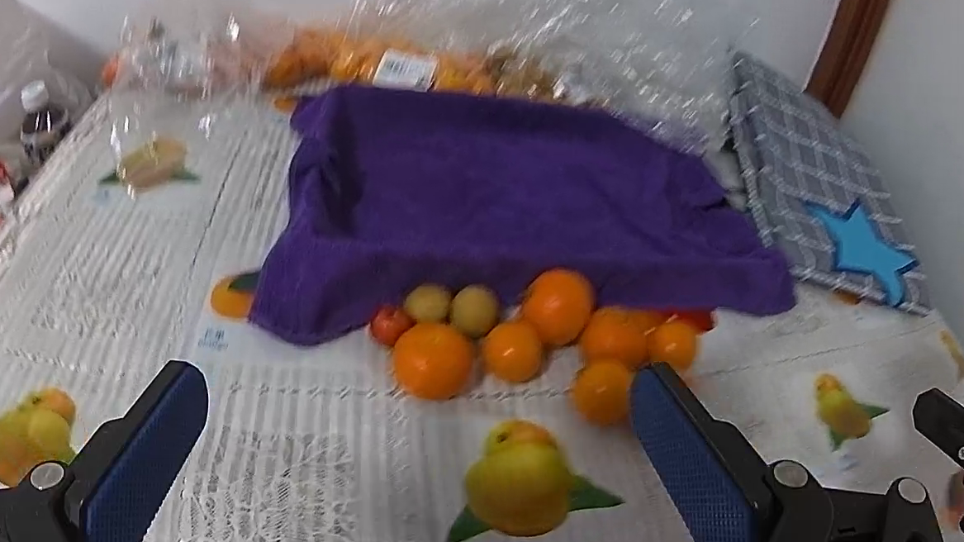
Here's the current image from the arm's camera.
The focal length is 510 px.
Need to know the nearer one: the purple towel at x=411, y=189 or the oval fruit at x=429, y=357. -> the oval fruit
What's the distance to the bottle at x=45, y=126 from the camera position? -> The camera is 40.6 cm from the bottle at x=45, y=126.
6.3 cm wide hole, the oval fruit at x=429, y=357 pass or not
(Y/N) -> Y
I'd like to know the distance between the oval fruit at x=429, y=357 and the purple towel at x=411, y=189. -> Roughly 16.4 cm in a straight line.
